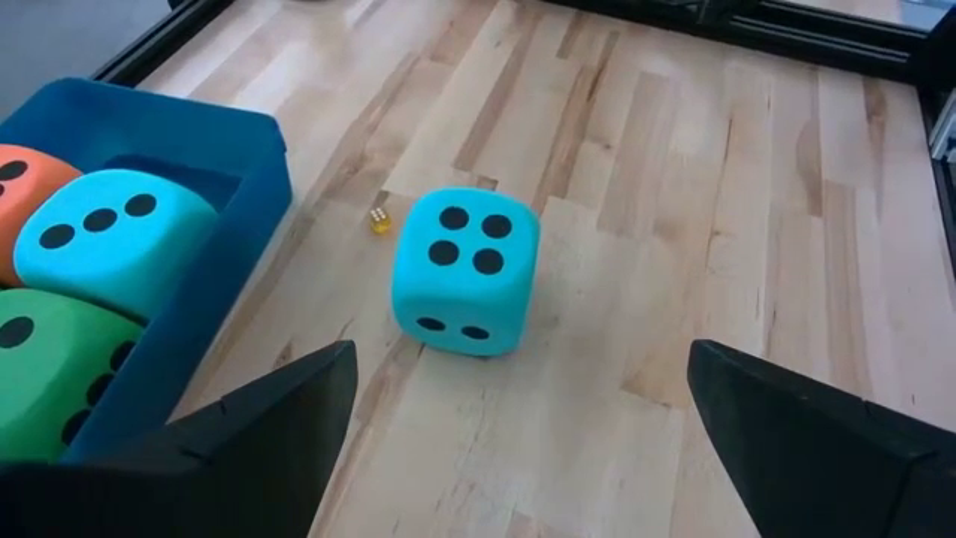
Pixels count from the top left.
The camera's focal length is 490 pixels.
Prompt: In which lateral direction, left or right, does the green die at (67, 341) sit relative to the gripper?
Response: left

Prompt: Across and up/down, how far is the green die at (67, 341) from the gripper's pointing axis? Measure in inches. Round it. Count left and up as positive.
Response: [8, -2]

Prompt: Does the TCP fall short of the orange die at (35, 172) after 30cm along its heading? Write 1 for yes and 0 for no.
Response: 0

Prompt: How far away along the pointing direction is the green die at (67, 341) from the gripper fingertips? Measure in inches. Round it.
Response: 4

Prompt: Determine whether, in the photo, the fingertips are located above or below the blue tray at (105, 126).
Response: below

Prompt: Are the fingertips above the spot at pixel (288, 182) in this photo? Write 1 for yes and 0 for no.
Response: 0

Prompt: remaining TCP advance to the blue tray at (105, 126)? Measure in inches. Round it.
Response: 12

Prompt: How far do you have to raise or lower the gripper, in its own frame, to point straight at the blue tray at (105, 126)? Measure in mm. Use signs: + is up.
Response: 35

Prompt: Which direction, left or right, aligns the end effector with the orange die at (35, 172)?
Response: left

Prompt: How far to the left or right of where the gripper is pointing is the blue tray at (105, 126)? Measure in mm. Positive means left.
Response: 314

